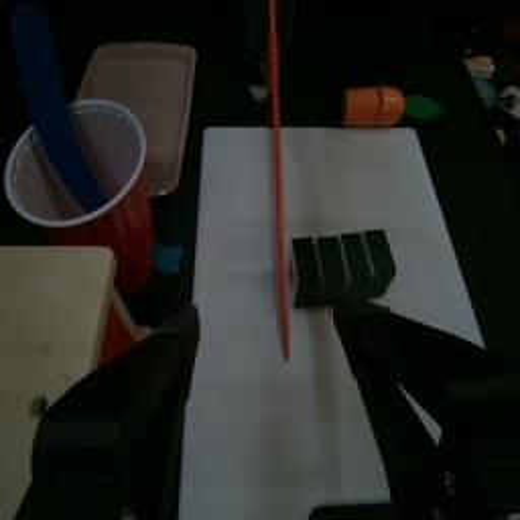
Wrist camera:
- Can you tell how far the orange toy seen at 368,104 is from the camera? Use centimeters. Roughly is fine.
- Roughly 40 cm from the viewpoint.
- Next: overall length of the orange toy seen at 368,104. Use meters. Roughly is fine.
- Approximately 0.08 m.
